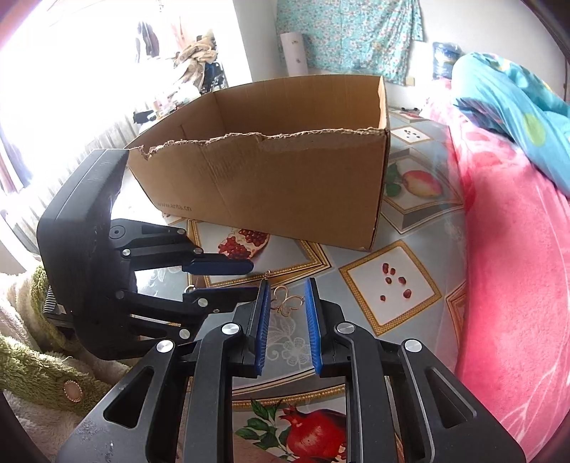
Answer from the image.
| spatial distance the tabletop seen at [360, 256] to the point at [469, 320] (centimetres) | 11.8 |
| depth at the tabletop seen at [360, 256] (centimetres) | 18.1 |
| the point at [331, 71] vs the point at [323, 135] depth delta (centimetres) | 148.7 |
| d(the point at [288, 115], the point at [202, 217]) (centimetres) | 21.1 |
